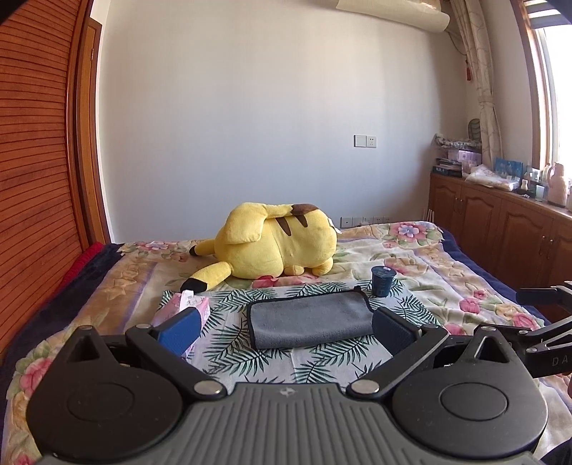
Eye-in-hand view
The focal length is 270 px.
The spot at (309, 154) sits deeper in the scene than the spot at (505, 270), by 0.56 m.
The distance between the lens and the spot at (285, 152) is 1.66 m.
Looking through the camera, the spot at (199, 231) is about 1.80 m away.
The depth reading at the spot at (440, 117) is 1.64 m.
